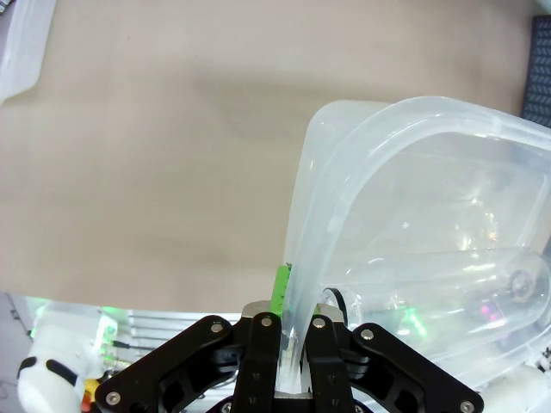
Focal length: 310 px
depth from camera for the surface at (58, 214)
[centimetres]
It's about 31.3 centimetres away.
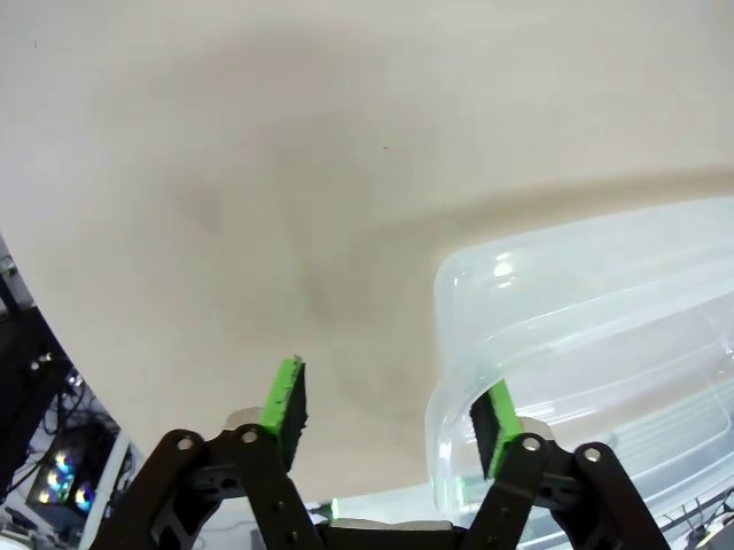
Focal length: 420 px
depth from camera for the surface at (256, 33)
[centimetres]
It's about 14.9 centimetres away.
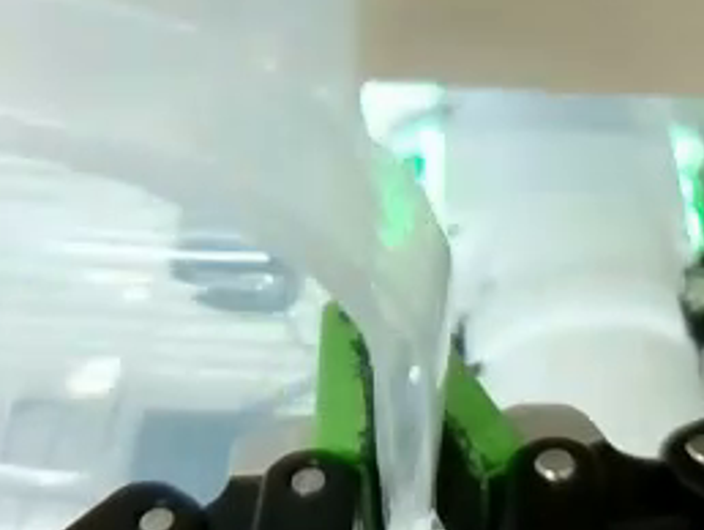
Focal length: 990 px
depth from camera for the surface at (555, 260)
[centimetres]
It's about 44.5 centimetres away.
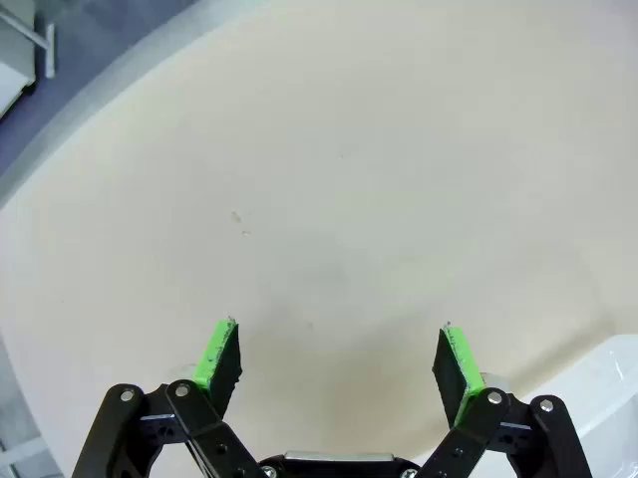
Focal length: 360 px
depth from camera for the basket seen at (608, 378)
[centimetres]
It's about 19.9 centimetres away.
